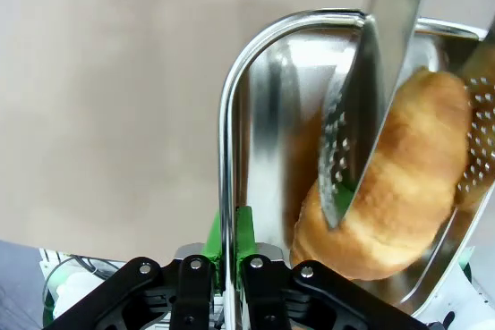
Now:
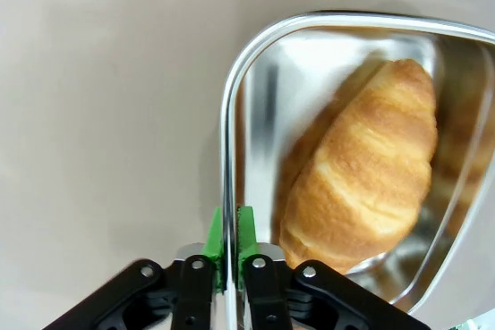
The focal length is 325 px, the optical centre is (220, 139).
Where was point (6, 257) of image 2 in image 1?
[59, 120]
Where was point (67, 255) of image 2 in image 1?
[106, 113]
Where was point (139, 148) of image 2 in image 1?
[164, 40]
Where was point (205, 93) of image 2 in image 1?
[199, 14]
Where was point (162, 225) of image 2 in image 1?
[169, 88]
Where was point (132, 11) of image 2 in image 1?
out of view
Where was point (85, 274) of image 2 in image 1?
[113, 129]
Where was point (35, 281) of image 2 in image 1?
[74, 141]
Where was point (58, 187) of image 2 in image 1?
[115, 62]
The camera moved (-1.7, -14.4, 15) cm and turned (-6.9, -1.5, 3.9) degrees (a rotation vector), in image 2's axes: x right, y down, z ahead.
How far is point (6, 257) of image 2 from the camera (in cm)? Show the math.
Match in image 1: (59, 120)
Lens distortion: too large to triangulate
Depth ≈ 20.3 cm
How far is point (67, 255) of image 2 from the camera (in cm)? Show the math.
Match in image 1: (106, 113)
Lens distortion: too large to triangulate
Depth ≈ 20.0 cm
